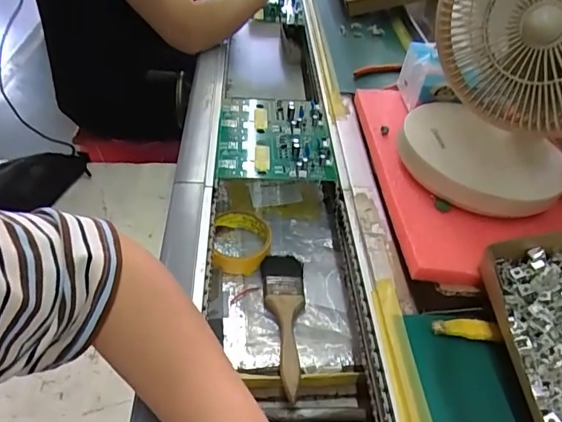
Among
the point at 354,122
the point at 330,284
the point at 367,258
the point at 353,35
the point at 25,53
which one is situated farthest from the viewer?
the point at 25,53

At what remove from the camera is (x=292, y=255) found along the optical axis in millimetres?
613

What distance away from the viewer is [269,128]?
0.668 metres

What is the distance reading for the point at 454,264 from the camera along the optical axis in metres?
0.455

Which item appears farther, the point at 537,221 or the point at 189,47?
the point at 189,47

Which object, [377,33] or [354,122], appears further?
[377,33]

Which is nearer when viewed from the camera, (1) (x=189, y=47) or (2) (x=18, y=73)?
(1) (x=189, y=47)

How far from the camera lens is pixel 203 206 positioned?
54.6cm

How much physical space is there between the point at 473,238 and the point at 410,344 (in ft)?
0.457

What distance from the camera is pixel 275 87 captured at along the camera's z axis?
3.443ft

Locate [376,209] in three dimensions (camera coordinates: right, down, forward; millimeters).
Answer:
(113, -1, 550)

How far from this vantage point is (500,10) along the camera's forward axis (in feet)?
1.497

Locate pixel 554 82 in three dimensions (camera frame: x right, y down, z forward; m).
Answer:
(0.250, -0.117, 0.429)

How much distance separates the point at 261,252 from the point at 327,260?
9.6cm

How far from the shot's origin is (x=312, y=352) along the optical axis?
0.510 meters

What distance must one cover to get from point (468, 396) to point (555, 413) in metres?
0.063

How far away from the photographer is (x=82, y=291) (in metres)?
0.314

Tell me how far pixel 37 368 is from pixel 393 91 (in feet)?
1.842

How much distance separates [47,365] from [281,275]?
0.928 ft

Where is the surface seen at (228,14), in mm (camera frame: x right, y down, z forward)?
(-83, -310, 733)

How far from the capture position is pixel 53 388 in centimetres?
59.8

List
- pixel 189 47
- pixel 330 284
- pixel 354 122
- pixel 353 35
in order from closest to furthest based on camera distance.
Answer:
pixel 330 284 < pixel 354 122 < pixel 189 47 < pixel 353 35

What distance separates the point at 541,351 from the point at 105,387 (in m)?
0.504
